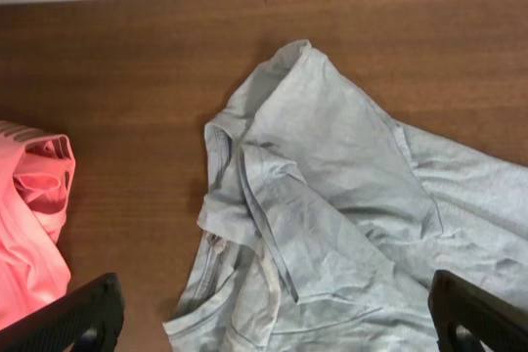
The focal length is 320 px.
Q1. What advance is still needed to bring the fingertips level with the pale blue-green soft cloth T-shirt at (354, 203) (mm)? A rough figure will do. Use a full sentence.
A1. To be level with the pale blue-green soft cloth T-shirt, the gripper must still advance 179 mm.

Q2. What is the lateral distance, with direction, from the gripper tips to the pale blue-green soft cloth T-shirt (mm)? A rough figure will do. Use a full sentence.
A2. Measured left/right from the fingertips, the pale blue-green soft cloth T-shirt sits 70 mm right.

Q3. I need to line up with the salmon-pink garment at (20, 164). How far sideways (mm)? A rough figure will do. Use a full sentence.
A3. The side offset from the fingertips to the salmon-pink garment works out to 221 mm left.

Q4. How far must the jaws travel forward to reach the level of the salmon-pink garment (mm)? A rough figure will do. Use a full sentence.
A4. Along the tool axis, the salmon-pink garment sits beyond the tool tip by 175 mm.

